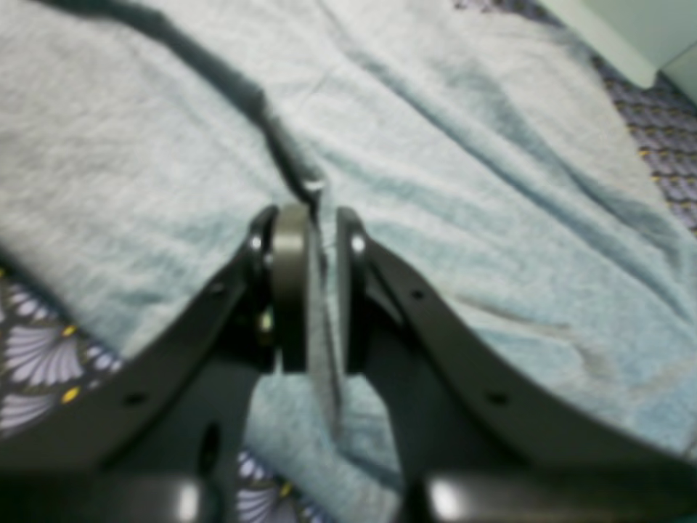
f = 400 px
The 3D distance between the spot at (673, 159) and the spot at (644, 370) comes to 23.6 centimetres.
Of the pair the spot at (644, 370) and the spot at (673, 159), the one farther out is the spot at (673, 159).
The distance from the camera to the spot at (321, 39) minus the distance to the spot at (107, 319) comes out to 10.9 centimetres.
